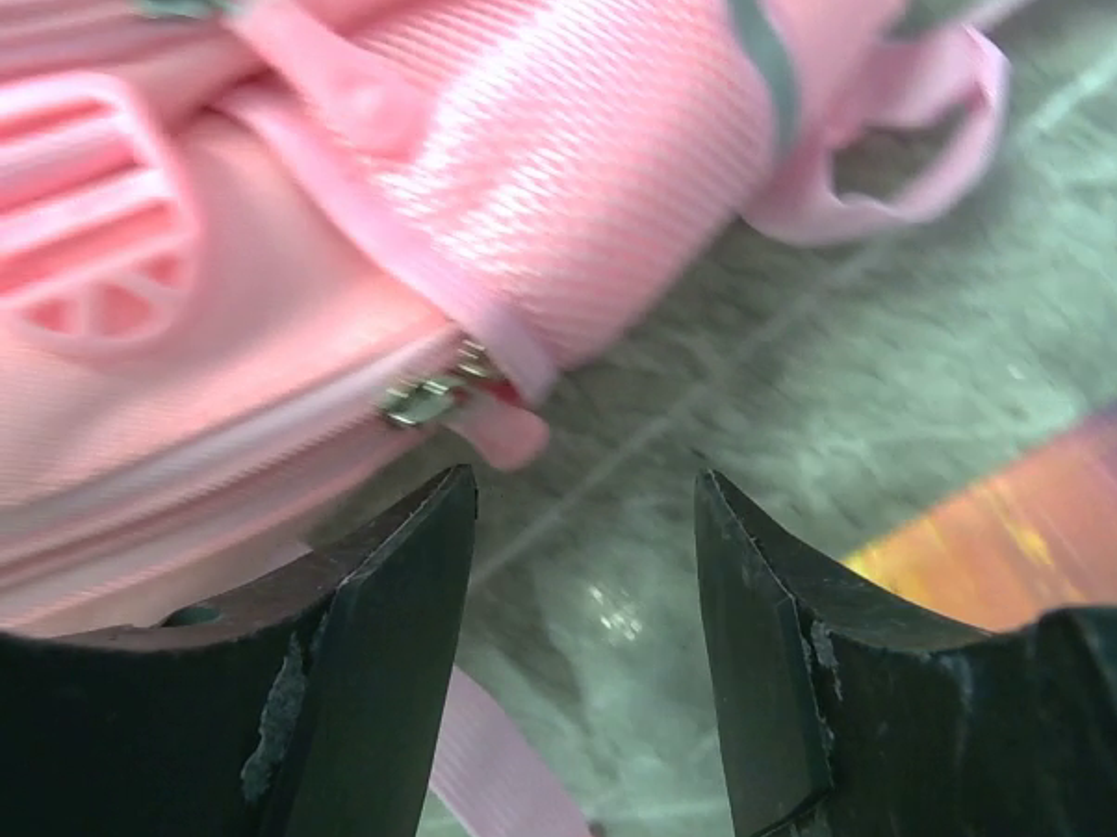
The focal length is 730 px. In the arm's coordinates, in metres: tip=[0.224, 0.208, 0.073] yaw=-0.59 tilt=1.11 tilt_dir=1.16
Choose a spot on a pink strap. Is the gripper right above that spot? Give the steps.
Pink strap: pixel (496, 785)
Going straight down, the gripper lands at: (669, 506)
Error right in the image ≈ -0.049 m
Error up in the image ≈ -0.077 m
Image right, in the arm's axes = (cos(yaw), sin(yaw)) = (cos(-0.59), sin(-0.59)) = (0.831, -0.556)
Image up, in the arm's axes = (-sin(yaw), cos(yaw)) = (0.556, 0.831)
Move = error right × image right + error up × image up = -0.049 × (0.831, -0.556) + (-0.077) × (0.556, 0.831) = (-0.084, -0.037) m
Target = tip + move = (0.224, 0.208) + (-0.084, -0.037) = (0.140, 0.171) m
Length of the move = √((-0.084)² + (-0.037)²) = 0.092 m
Lined up (within 0.02 m)? 0.092 ≥ 0.02, so no
